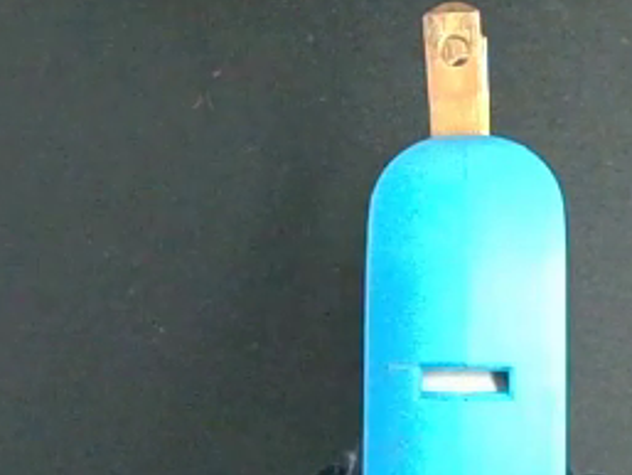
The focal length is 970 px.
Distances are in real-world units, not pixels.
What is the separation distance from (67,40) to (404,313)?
5.84 inches

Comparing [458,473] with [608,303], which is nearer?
[458,473]

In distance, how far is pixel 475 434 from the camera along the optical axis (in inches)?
2.99

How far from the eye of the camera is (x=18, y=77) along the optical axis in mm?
209

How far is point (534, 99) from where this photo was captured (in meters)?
0.176

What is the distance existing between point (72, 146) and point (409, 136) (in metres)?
0.070

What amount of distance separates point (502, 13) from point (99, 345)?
0.103 metres

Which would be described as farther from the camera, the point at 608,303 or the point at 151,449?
the point at 151,449

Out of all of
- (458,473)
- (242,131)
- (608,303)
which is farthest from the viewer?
(242,131)

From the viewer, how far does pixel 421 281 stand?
0.078m

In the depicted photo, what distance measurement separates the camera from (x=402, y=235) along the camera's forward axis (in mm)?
80

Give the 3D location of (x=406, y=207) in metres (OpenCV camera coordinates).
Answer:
(0.008, -0.003, 0.081)

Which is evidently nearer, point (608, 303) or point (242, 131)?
point (608, 303)

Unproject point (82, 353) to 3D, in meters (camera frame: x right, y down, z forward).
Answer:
(-0.045, 0.023, 0.201)

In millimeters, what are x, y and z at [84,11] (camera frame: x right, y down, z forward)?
(-47, -47, 206)

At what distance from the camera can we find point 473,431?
76 mm

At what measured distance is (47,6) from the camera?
20.8 cm

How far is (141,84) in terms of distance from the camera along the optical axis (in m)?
0.201

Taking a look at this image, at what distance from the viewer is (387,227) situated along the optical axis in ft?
0.266

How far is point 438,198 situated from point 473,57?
27 millimetres

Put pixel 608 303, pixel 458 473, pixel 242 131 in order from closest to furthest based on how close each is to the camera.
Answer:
pixel 458 473, pixel 608 303, pixel 242 131
